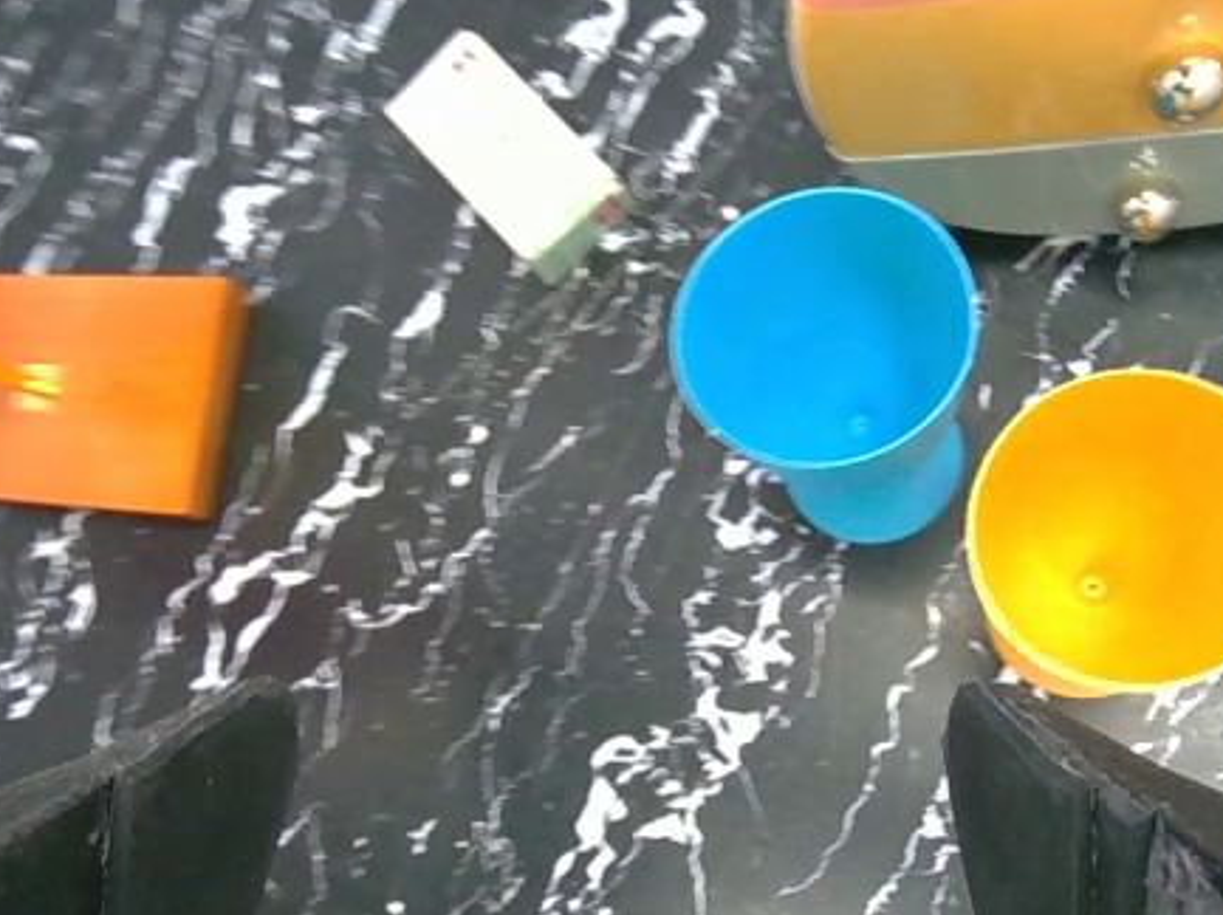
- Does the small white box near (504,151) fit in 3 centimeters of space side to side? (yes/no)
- No.
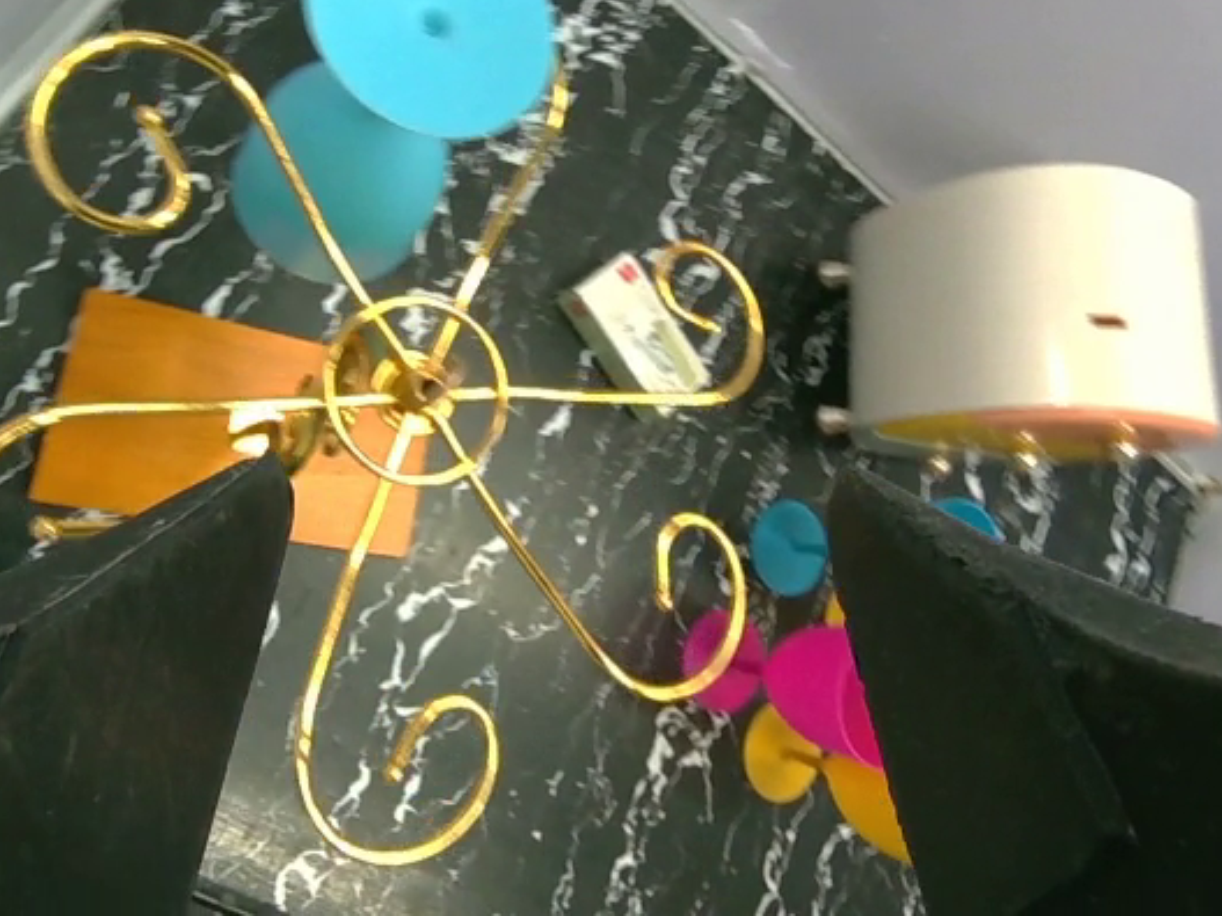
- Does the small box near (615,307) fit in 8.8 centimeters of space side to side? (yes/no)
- Yes.
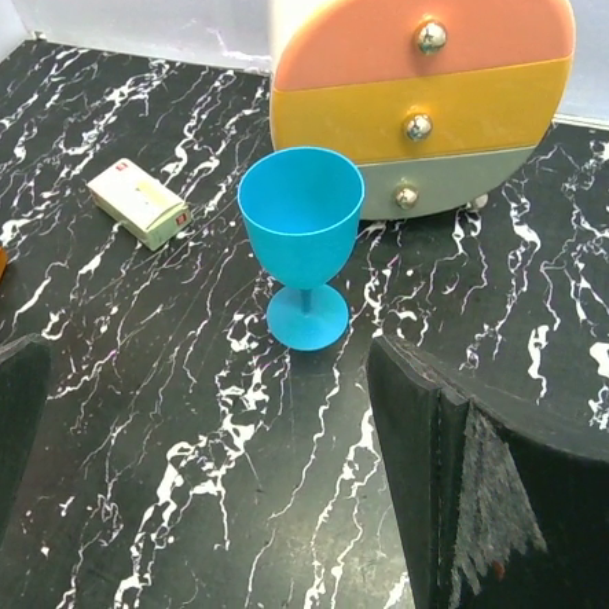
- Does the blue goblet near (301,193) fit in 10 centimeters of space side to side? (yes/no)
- Yes.
